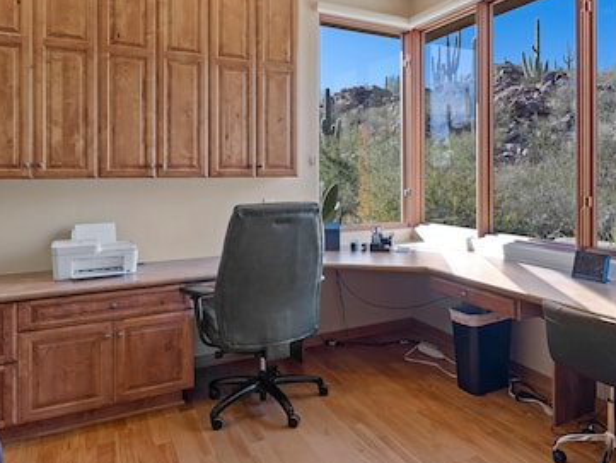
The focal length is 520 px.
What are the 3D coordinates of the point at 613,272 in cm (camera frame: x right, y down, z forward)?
(168, 23, 267)

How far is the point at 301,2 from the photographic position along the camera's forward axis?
4082 mm

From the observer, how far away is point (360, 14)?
4.23m

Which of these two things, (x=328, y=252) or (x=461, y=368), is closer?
(x=461, y=368)

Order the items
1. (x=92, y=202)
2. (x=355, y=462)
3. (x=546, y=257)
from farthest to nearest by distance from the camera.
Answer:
1. (x=92, y=202)
2. (x=546, y=257)
3. (x=355, y=462)

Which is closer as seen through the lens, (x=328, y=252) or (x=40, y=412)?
(x=40, y=412)

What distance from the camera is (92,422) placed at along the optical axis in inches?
130

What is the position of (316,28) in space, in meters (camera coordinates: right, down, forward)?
(0.08, -1.64, 4.16)

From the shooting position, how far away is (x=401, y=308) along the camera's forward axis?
4.55m

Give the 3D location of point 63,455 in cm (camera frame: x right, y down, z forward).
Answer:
(-116, 109, 298)

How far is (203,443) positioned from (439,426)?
4.07 ft

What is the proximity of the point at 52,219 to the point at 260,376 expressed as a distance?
1.63m

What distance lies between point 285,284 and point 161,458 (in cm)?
101

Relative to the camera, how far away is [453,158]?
4178mm

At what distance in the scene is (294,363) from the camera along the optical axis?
4.05m

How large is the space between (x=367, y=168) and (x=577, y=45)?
207 cm

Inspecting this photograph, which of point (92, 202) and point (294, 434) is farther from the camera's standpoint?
point (92, 202)

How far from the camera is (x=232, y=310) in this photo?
2974mm

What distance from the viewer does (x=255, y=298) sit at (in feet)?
9.74

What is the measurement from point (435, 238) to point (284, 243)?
1850 mm

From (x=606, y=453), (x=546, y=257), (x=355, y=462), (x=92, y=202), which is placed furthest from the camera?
(x=92, y=202)

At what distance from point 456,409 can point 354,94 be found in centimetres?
264

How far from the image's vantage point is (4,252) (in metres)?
3.54
